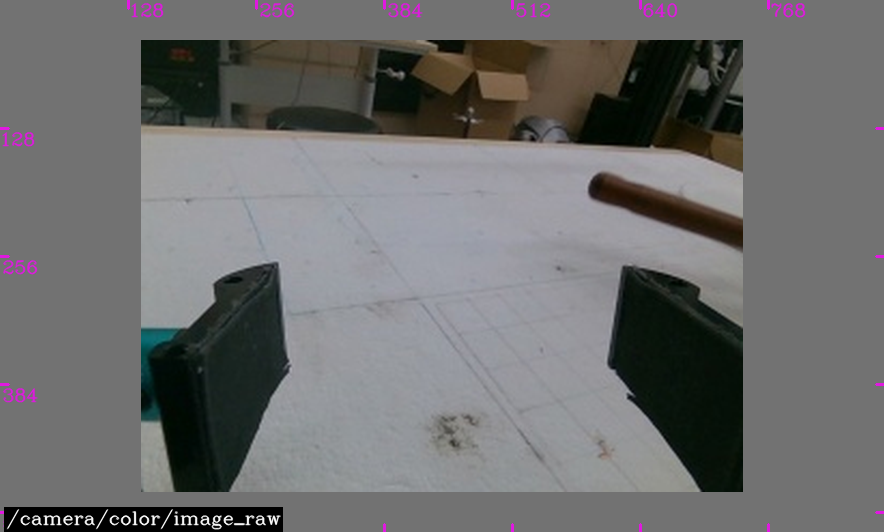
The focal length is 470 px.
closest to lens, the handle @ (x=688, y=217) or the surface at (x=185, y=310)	the surface at (x=185, y=310)
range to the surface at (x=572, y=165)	20.4in
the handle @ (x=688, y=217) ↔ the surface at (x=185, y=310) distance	10.9in
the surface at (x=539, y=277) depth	11.1in
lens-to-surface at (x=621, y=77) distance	135.9in
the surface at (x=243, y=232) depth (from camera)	10.1in
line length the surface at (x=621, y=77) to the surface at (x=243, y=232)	146.8in
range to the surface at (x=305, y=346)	7.4in
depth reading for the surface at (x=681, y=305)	3.4in
